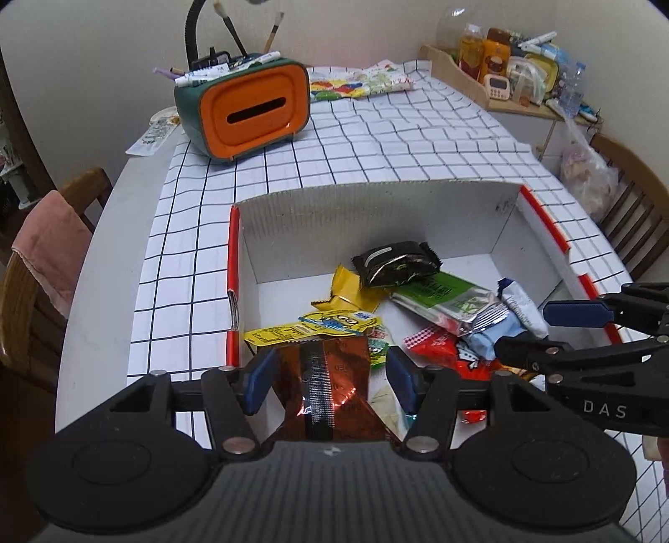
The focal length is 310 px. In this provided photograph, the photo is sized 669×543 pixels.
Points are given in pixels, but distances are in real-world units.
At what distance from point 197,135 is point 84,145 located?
670 millimetres

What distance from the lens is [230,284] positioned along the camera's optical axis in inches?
7.57

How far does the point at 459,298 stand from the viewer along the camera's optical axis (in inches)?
9.77

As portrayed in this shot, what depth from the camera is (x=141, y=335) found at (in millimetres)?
285

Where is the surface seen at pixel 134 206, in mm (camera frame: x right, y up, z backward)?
(-309, 111, -414)

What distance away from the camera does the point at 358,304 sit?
0.935 feet

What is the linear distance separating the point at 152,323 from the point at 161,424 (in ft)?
0.912

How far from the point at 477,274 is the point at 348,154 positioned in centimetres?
28.0

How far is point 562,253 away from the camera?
0.727ft

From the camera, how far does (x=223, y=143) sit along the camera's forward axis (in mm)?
425

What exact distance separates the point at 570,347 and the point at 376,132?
50.3 centimetres

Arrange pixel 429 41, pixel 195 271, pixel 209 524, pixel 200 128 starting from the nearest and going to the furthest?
pixel 209 524, pixel 195 271, pixel 200 128, pixel 429 41

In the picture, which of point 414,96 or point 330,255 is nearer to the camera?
point 330,255

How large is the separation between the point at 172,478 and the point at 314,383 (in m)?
0.128

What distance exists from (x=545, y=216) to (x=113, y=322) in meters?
0.465

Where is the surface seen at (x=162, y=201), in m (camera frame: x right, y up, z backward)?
(-0.251, 0.114, -0.410)

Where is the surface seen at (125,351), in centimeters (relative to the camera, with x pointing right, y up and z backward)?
(-21.7, -7.9, -27.3)

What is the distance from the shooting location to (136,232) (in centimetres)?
37.8

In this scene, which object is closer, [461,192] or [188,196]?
[461,192]

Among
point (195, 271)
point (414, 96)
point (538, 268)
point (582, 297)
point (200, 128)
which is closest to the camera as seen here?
point (582, 297)

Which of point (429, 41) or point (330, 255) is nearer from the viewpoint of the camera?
point (330, 255)

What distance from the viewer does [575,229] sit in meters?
0.386

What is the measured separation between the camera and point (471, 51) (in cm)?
59.6
